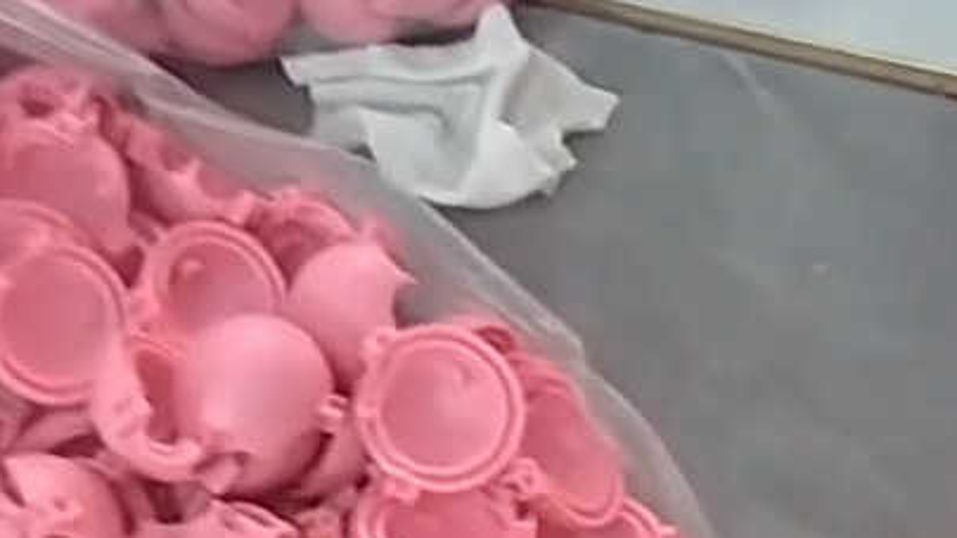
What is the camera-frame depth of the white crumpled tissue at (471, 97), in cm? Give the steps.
Edge pixels: (283, 61), (618, 103)
Actual size across the line of sight ≈ 7.9 cm
Size in the image = √((618 − 283)² + (103 − 61)²) = 338 px
Focal length ≈ 1330 px
Depth = focal length × actual size / size in the image = 1330 × 7.9 / 338 = 31.1 cm
